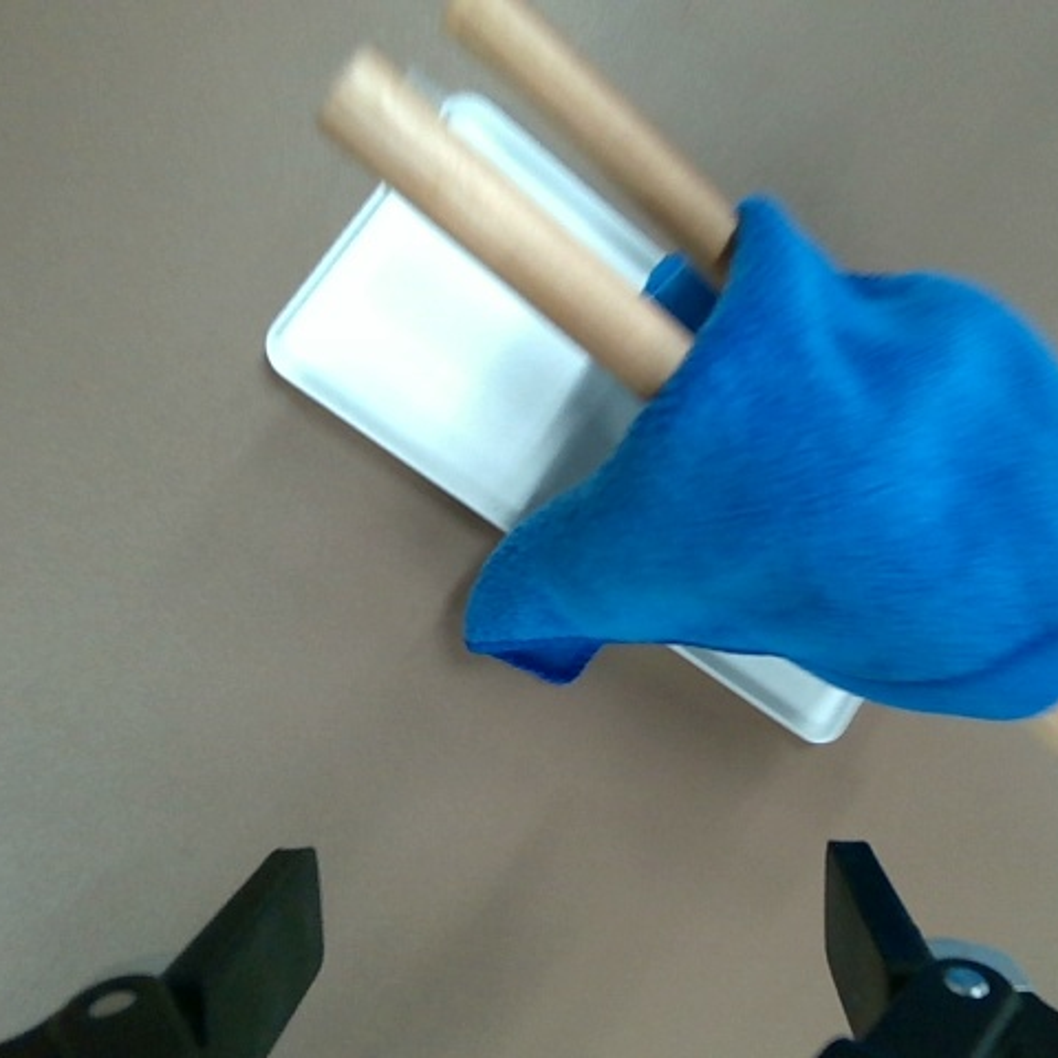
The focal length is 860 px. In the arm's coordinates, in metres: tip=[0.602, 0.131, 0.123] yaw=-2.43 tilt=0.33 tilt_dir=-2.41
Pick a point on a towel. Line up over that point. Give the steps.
Towel: at (867, 490)
Spot straight below the gripper: (477, 698)
Offset right in the image ≈ 0.056 m
Offset up in the image ≈ 0.069 m
Image right, in the arm's axes = (cos(yaw), sin(yaw)) = (cos(-2.43), sin(-2.43)) = (-0.757, -0.653)
Image up, in the arm's axes = (-sin(yaw), cos(yaw)) = (0.653, -0.757)
Move = offset right * image right + offset up * image up = 0.056 * (-0.757, -0.653) + 0.069 * (0.653, -0.757) = (0.003, -0.089) m
Target = tip + move = (0.602, 0.131) + (0.003, -0.089) = (0.605, 0.042) m
Length of the move = sqrt(0.003^2 + (-0.089)^2) = 0.089 m
Lined up before the move (within 0.02 m)? 0.089 >= 0.02, so no
